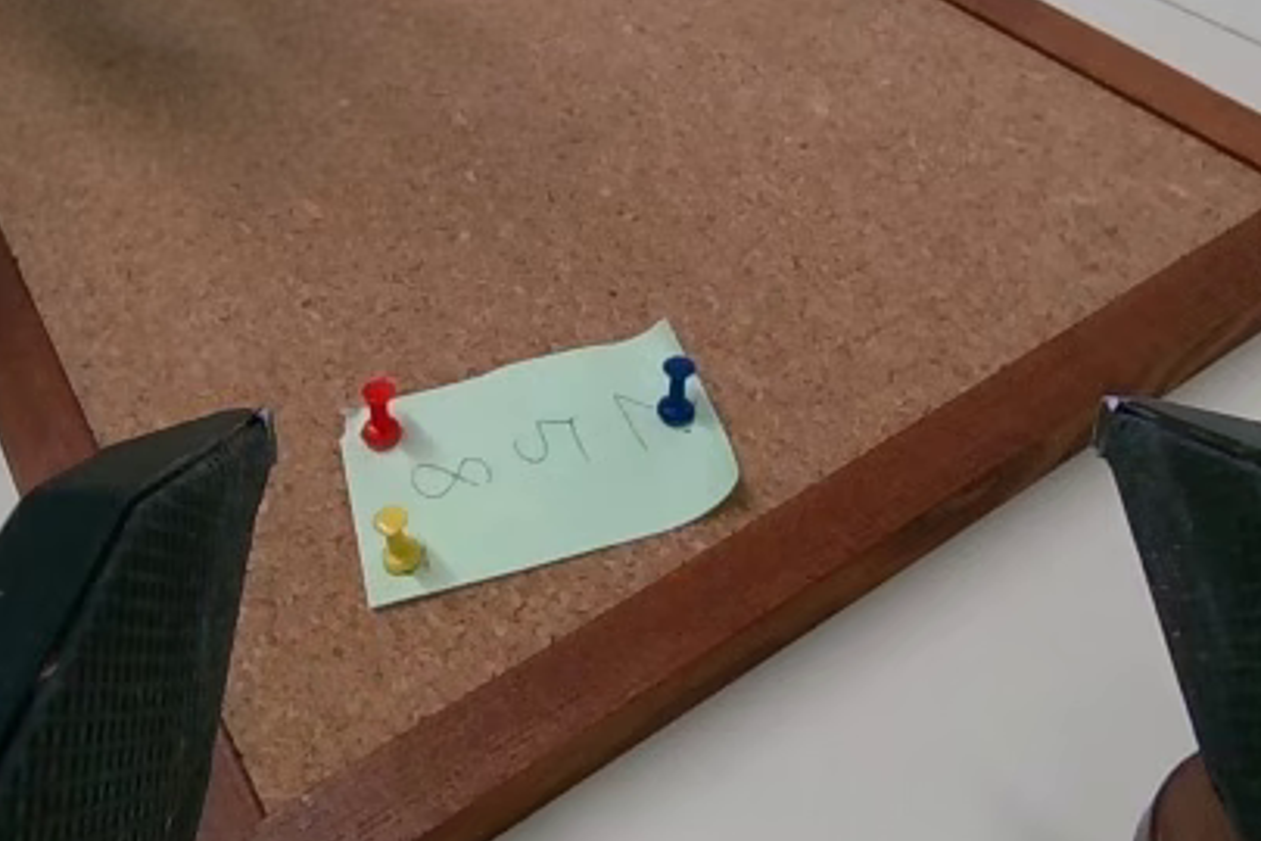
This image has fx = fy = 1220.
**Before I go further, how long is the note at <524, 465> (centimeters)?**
That's around 7.4 cm.

